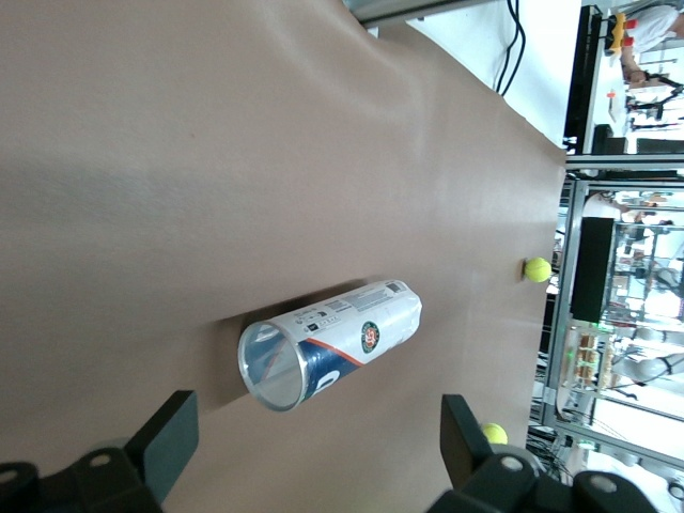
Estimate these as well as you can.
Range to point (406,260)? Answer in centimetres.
~58.2 centimetres.
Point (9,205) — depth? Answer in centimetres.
~21.6 centimetres.
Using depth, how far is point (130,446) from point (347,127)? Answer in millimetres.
~379 millimetres.
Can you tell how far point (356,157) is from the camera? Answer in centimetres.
~45.5 centimetres.
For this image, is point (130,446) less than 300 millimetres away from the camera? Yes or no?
Yes.
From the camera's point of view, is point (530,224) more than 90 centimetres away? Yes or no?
Yes.
